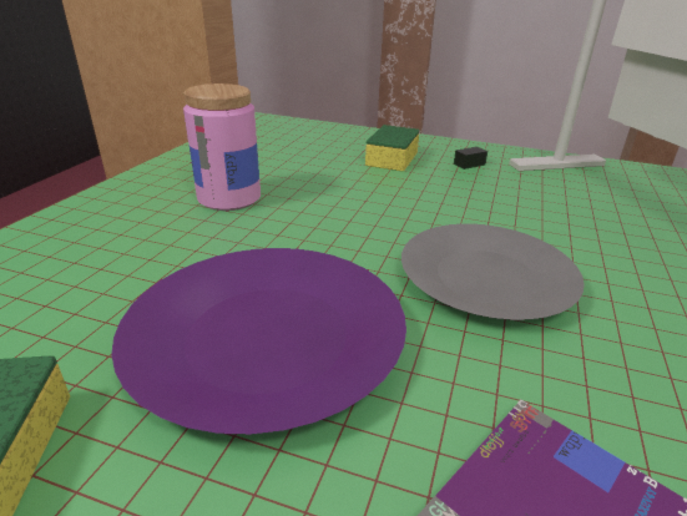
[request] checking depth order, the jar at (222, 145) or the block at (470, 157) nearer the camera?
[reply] jar
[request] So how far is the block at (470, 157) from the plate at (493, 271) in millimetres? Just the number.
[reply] 312
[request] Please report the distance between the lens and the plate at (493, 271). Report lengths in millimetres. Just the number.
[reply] 487
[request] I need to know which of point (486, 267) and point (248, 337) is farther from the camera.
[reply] point (486, 267)
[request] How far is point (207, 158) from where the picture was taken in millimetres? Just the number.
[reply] 564
